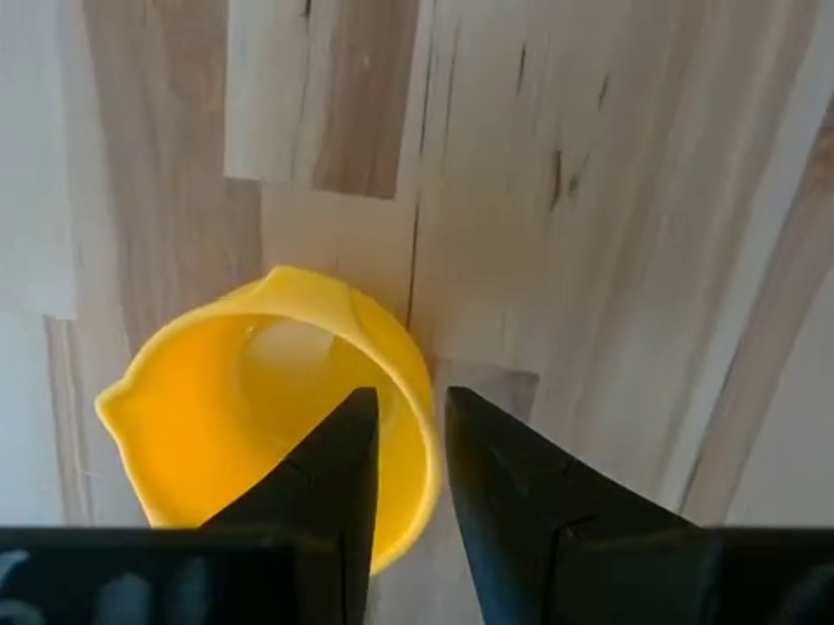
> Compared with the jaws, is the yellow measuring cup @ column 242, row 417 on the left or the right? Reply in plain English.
The lateral correction needed for the yellow measuring cup @ column 242, row 417 is to the left.
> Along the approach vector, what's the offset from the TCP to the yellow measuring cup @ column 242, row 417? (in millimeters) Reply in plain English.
The remaining forward travel before the fingers are even with the yellow measuring cup @ column 242, row 417 is 44mm.
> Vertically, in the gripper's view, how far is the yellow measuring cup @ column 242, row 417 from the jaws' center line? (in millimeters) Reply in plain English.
For the arm to point straight at the yellow measuring cup @ column 242, row 417, its up/down shift in the gripper's own frame is 26mm down.
